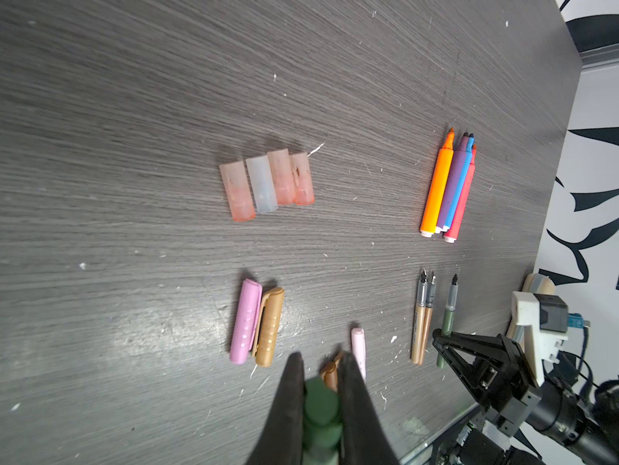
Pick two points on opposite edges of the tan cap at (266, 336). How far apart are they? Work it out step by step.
True size ≈ 6.0 cm
Edges: (261, 366), (275, 287)
Size in pixels = √((275 - 261)² + (366 - 287)²) = 80 px
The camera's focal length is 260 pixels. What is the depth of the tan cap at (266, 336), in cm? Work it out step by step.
Depth = focal length × true size / size in pixels = 260 × 6.0 / 80 = 19.5 cm
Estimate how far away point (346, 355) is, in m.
0.09
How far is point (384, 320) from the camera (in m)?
0.31
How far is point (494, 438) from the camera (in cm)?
48.7
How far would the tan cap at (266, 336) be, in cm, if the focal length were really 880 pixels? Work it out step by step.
Depth = focal length × true size / size in pixels = 880 × 6.0 / 80 = 66.0 cm
